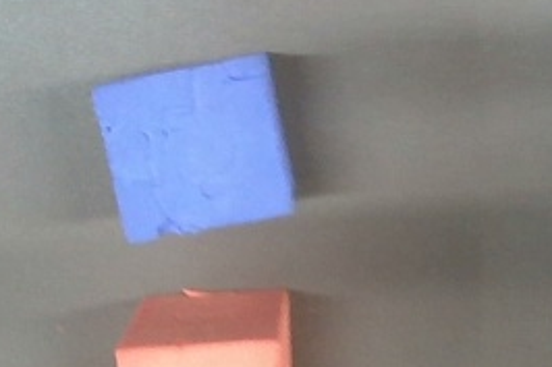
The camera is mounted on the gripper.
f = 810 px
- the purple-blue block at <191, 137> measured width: 6.2 centimeters
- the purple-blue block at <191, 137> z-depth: 28.7 centimeters
